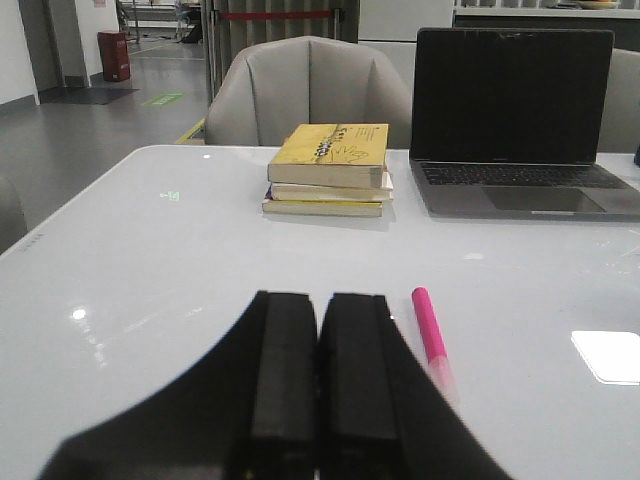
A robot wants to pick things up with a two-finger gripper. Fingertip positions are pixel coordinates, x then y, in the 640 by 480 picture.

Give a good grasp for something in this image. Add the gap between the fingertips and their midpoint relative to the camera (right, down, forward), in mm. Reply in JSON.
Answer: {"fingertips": [[406, 330], [448, 331]], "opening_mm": 35, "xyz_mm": [89, 94, 407]}

